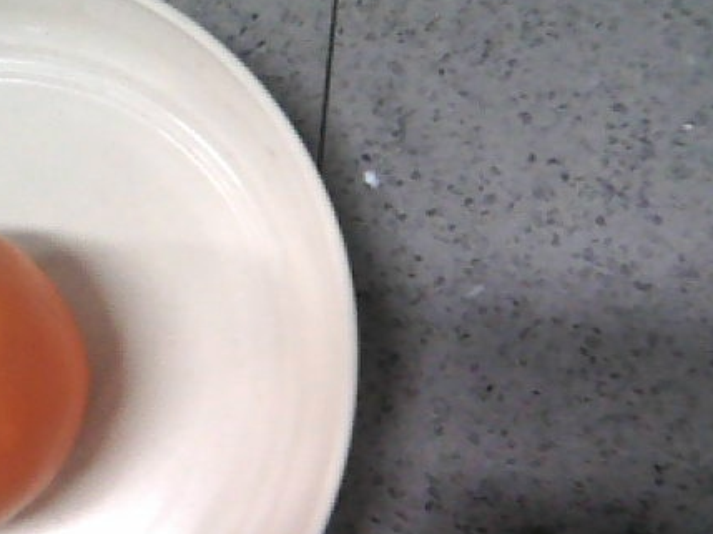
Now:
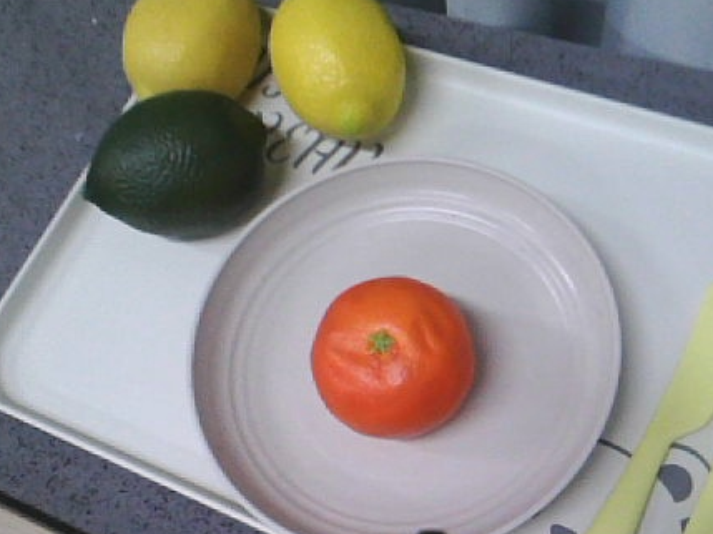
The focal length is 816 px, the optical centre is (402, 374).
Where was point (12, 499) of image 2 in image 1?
out of view
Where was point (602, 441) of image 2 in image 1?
out of view
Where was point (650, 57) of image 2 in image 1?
out of view
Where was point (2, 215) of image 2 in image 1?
out of view
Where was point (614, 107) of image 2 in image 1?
out of view
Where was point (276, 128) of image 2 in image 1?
out of view
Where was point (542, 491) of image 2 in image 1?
out of view
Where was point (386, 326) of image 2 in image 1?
out of view
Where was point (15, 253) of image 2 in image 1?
out of view
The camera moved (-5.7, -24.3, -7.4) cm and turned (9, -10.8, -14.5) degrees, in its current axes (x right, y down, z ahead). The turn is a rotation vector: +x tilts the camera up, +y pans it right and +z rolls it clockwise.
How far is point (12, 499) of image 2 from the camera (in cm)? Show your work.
In image 1: out of view, so can't triangulate
Depth ≈ 39.6 cm
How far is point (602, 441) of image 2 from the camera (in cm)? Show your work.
In image 1: out of view, so can't triangulate
Depth ≈ 36.4 cm
